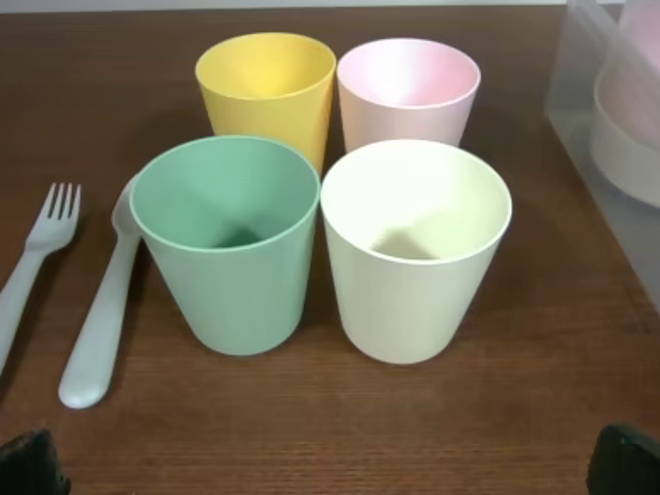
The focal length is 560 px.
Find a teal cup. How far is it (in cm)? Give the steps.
Position in the image: (225, 192)
Edges: (205, 344), (232, 137)
Apparent span = √((232 − 205)² + (344 − 137)²) = 209 px
True span ≈ 9.8 cm
Depth = focal length × true span / apparent span = 560 × 9.8 / 209 = 26.3 cm
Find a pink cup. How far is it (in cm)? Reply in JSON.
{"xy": [408, 79], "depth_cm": 33.2}
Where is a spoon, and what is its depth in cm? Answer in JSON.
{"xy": [86, 378], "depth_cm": 25.4}
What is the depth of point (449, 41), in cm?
51.1
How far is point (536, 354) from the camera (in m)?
0.27
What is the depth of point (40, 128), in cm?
41.6
